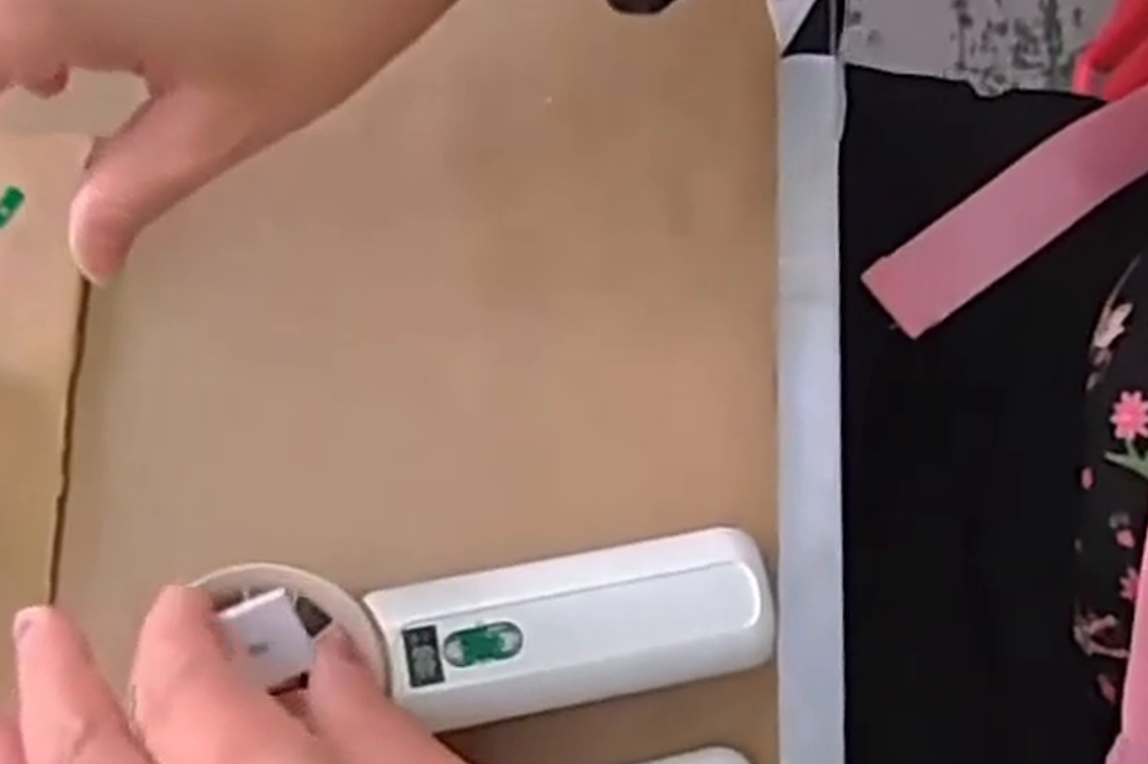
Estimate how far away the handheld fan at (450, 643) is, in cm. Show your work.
Opposite edges: (225, 640), (774, 596)
Physical size: about 13.7 cm
Apparent size = sqrt((774 - 225)^2 + (640 - 596)^2) = 551 px
Focal length: about 1250 px
Depth = focal length * physical size / apparent size = 1250 * 13.7 / 551 = 31.1 cm
